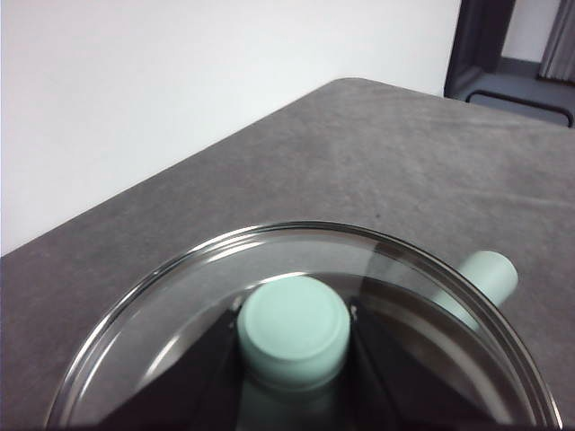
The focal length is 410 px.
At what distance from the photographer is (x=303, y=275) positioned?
175 millimetres

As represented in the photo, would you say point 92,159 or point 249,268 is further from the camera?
point 92,159

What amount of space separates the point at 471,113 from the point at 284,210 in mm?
401

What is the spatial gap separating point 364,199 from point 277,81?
29.8 centimetres

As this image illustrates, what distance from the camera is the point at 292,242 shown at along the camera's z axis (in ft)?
0.604

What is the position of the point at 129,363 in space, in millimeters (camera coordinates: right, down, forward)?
(-58, 52, 144)

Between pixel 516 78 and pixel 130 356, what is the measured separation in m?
3.380

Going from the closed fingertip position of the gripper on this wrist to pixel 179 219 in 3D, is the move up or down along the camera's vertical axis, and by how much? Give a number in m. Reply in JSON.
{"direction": "up", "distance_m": 0.025}

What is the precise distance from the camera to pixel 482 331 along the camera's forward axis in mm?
147

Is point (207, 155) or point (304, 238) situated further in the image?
point (207, 155)

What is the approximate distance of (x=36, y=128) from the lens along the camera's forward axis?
1.394ft

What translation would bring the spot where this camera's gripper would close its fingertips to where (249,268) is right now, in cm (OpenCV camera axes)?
(-2.0, -0.7, 5.3)

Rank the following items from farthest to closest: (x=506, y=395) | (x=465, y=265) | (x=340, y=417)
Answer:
(x=465, y=265)
(x=506, y=395)
(x=340, y=417)

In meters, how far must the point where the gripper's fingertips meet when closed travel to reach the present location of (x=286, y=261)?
0.056

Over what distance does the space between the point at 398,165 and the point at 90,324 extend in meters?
0.419

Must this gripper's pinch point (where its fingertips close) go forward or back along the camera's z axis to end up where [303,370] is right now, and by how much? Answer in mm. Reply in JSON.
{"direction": "back", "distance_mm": 27}

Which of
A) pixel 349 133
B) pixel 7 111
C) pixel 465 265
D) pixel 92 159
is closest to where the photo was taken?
pixel 465 265

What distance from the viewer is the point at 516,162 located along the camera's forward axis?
566 mm

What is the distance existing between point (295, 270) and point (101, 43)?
0.399 meters

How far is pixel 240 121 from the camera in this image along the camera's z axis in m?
0.655

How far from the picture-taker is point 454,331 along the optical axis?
15.0 cm

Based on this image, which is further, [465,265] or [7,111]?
[7,111]

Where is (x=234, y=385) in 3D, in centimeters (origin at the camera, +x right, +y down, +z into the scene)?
(-1.5, 4.3, 10.4)

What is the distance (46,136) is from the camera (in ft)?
1.429

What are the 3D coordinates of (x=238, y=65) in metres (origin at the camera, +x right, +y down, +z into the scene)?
(-0.083, -0.224, 0.608)

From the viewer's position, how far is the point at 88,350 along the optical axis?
142 mm

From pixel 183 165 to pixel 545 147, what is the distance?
0.522 metres
